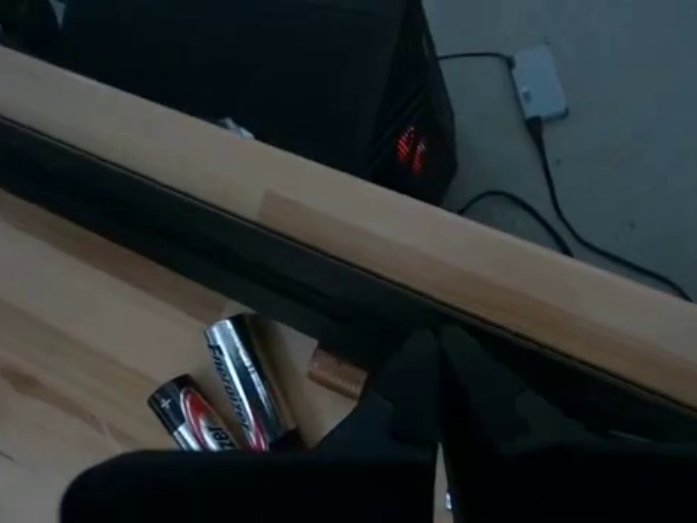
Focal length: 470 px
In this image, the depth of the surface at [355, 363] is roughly 112 mm.
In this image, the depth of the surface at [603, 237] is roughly 733 mm.
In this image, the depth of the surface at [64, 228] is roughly 158 mm.
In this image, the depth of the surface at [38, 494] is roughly 163 mm.
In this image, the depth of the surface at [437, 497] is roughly 118 mm.
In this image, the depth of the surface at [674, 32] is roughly 719 mm.
